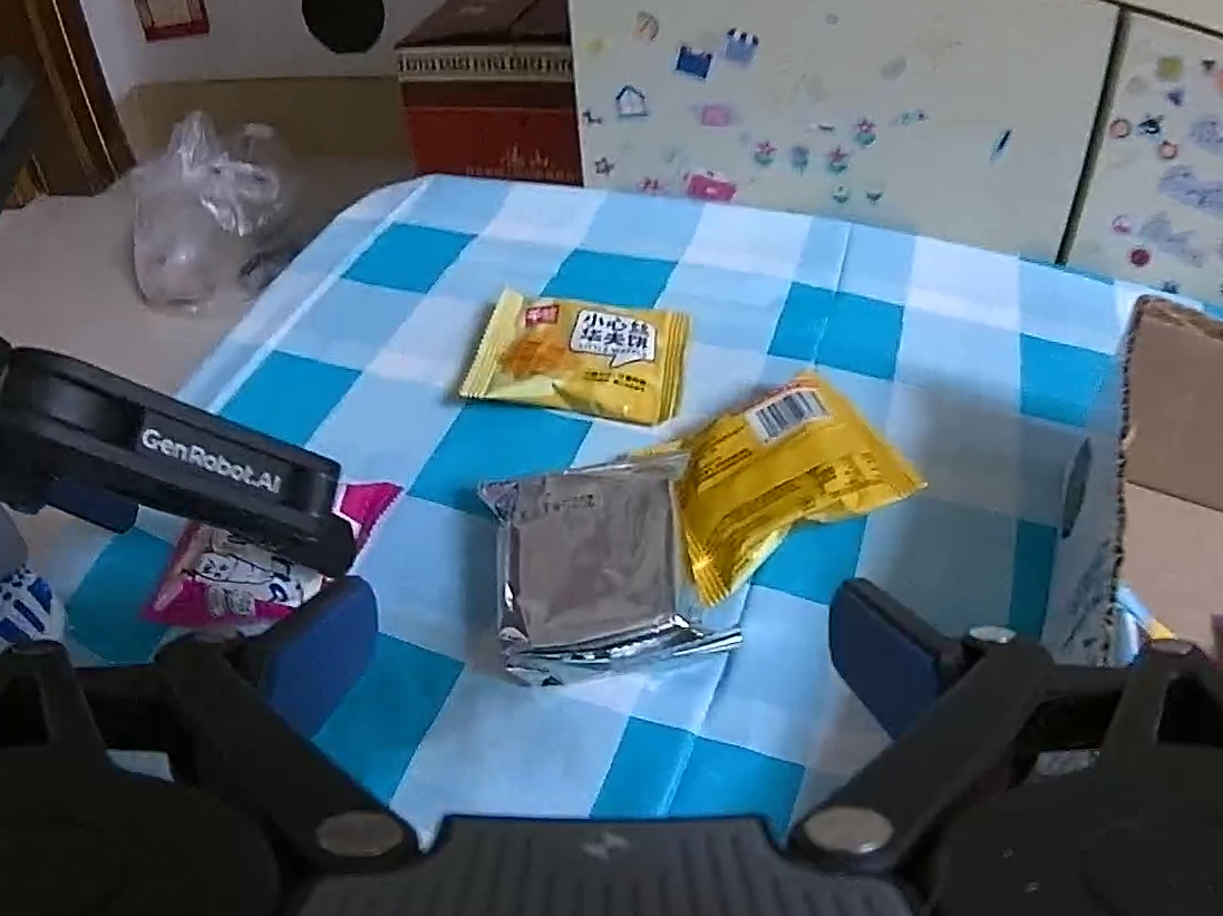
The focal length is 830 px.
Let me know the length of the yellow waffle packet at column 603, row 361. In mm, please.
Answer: It's 84 mm long.
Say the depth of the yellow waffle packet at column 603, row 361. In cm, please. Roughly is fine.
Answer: Close to 33 cm.
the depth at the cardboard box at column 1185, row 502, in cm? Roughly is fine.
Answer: Looks like 26 cm.
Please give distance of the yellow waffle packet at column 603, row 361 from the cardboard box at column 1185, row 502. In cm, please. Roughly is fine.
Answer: It's about 24 cm.
